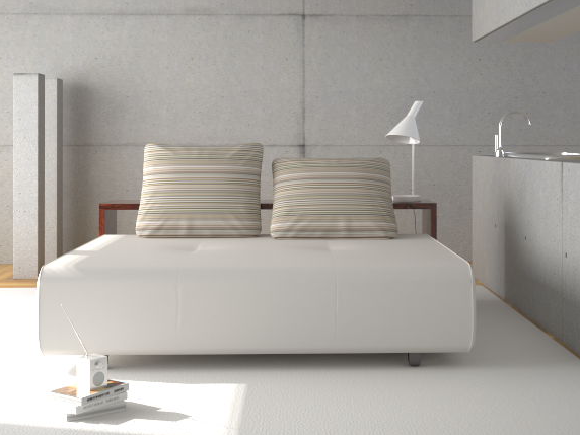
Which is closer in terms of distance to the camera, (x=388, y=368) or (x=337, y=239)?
(x=388, y=368)

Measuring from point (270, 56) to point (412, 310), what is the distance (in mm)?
4389

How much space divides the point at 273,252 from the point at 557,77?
4.51 metres

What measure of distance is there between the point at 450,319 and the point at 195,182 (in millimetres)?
2058

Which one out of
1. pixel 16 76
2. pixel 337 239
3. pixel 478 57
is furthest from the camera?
pixel 478 57

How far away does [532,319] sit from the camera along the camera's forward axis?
5.66 metres

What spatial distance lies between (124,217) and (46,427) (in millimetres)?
4853

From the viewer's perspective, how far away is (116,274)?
14.6ft

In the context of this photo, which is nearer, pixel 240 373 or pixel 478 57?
pixel 240 373

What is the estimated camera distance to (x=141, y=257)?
4.79 meters

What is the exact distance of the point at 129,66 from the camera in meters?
8.29

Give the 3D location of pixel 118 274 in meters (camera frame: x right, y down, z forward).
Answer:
(-0.84, 0.27, 4.44)

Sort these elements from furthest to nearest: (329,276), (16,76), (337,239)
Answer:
1. (16,76)
2. (337,239)
3. (329,276)

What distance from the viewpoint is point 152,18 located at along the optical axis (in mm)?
8255

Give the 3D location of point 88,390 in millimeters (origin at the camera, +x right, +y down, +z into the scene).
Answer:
(-829, 710, 3812)

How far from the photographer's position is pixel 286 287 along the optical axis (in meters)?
4.43

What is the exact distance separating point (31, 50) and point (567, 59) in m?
5.00

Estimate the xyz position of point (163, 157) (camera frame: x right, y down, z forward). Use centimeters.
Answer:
(-83, -39, 590)

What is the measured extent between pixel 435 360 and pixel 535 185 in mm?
1477

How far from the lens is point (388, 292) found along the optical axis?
174 inches

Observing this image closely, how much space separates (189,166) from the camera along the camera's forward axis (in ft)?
19.1

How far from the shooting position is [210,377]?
4384mm

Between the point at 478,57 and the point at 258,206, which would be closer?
the point at 258,206
